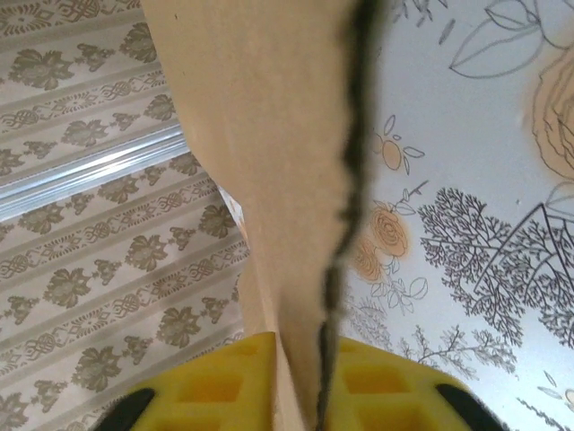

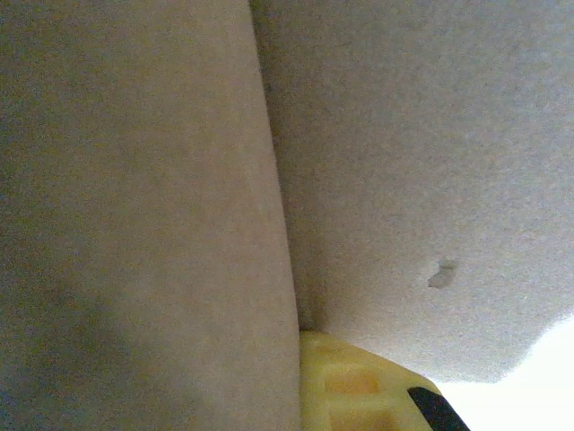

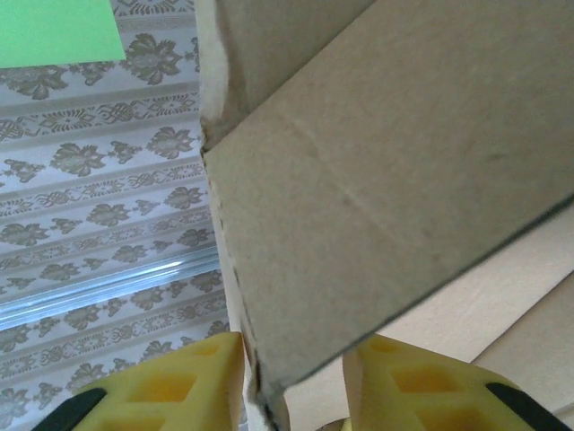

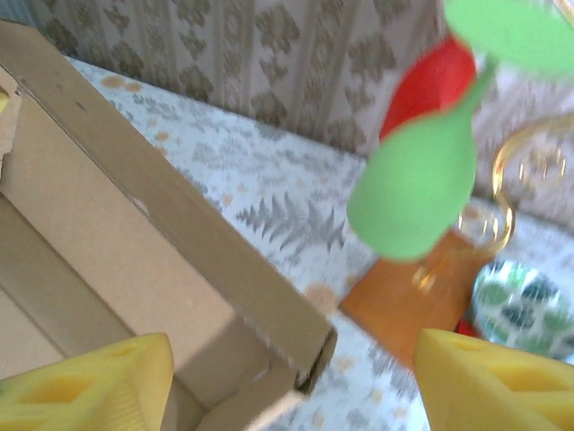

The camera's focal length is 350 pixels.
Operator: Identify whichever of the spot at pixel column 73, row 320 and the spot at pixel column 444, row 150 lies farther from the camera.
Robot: the spot at pixel column 73, row 320
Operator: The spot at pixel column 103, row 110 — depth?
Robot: ~0.213m
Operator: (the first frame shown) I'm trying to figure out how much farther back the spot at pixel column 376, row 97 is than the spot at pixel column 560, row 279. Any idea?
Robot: ~0.037m
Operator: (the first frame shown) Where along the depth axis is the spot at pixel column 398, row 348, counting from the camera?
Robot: ~0.214m
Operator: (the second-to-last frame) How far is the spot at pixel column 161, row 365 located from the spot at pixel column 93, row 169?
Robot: ~0.547m
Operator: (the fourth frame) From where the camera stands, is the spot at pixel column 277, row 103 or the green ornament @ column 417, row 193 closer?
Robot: the green ornament @ column 417, row 193
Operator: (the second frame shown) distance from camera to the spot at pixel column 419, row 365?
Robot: ~0.099m
